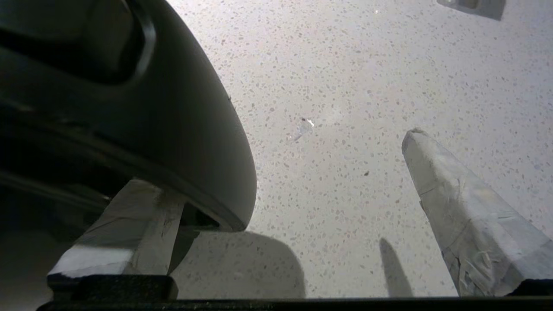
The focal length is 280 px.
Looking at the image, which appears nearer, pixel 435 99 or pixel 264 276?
pixel 264 276

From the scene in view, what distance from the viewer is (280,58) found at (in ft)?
0.935

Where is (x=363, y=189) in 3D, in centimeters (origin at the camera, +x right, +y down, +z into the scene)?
(7.1, 2.8, 23.4)

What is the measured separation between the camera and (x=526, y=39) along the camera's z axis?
0.957ft

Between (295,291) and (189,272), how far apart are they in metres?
0.082

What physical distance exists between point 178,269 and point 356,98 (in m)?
0.215

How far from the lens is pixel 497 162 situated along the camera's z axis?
0.795 feet

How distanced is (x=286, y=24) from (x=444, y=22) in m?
0.173

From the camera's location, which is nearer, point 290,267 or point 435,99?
point 290,267

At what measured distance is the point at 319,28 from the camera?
299 millimetres

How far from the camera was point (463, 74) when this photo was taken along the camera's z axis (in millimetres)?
276

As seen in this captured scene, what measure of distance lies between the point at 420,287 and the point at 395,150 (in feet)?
0.363

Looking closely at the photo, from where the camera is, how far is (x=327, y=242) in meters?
0.219

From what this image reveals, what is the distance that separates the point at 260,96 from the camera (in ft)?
0.880

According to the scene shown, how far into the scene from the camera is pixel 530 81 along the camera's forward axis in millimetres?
272

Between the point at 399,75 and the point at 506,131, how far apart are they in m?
0.108

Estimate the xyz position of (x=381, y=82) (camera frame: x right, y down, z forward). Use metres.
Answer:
(0.101, -0.073, 0.273)

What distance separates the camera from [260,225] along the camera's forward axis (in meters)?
0.225

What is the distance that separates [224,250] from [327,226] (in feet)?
0.274

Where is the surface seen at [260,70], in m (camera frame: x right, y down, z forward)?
(-0.018, -0.086, 0.279)

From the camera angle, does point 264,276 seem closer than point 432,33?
Yes
